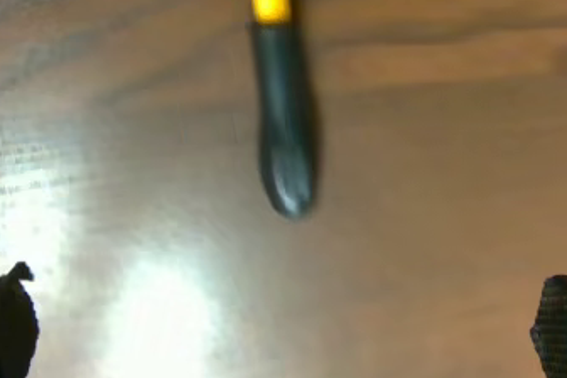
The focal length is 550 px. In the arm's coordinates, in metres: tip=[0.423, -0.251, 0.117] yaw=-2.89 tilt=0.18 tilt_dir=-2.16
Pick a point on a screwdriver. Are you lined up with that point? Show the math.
Screwdriver: at (287, 105)
Going straight down, the gripper lands at: (238, 113)
Error right in the picture ≈ 0.017 m
Error up in the picture ≈ 0.007 m
Picture right, in the arm's axes = (cos(yaw), sin(yaw)) = (cos(-2.89), sin(-2.89)) = (-0.969, -0.249)
Picture up, in the arm's axes = (-sin(yaw), cos(yaw)) = (0.249, -0.969)
Move = error right × picture right + error up × picture up = 0.017 × (-0.969, -0.249) + 0.007 × (0.249, -0.969) = (-0.015, -0.011) m
New position = tip + move = (0.423, -0.251) + (-0.015, -0.011) = (0.408, -0.262) m
Length of the move = √((-0.015)² + (-0.011)²) = 0.019 m
Lined up (within 0.02 m)? 0.019 < 0.02, so yes
